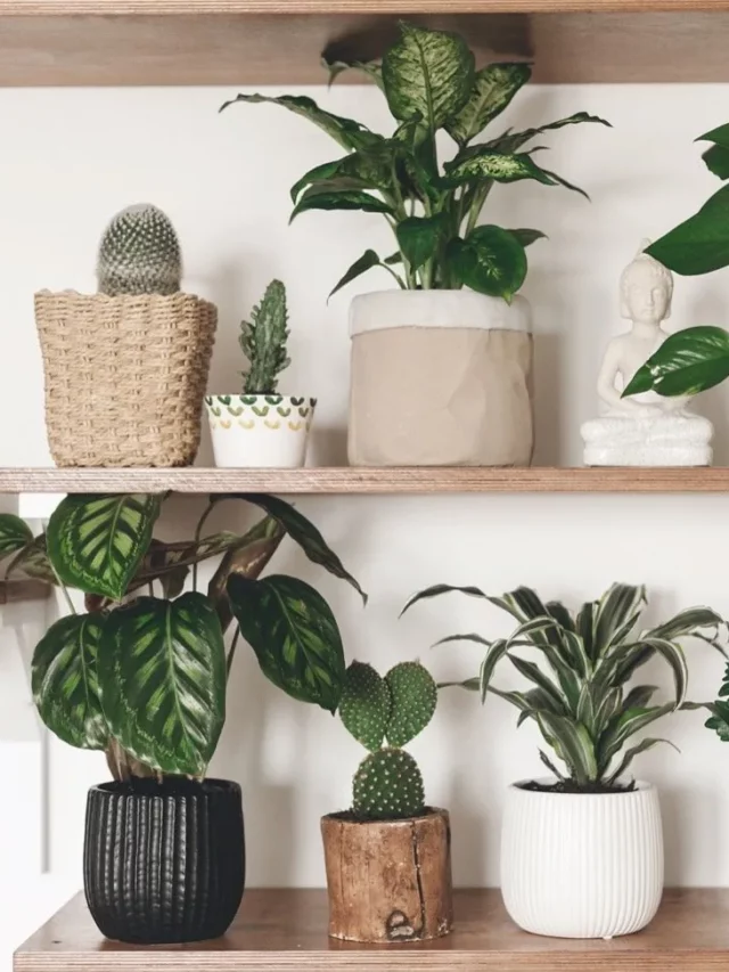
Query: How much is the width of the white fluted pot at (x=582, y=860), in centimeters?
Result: About 13.0 centimeters.
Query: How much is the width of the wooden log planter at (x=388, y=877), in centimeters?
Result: About 11.5 centimeters.
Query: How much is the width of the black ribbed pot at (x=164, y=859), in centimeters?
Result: About 14.0 centimeters.
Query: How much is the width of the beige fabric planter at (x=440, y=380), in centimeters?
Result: About 14.8 centimeters.
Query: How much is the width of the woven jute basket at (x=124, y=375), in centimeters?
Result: About 13.7 centimeters.
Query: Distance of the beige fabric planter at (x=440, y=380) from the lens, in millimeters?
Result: Roughly 1678 millimeters.
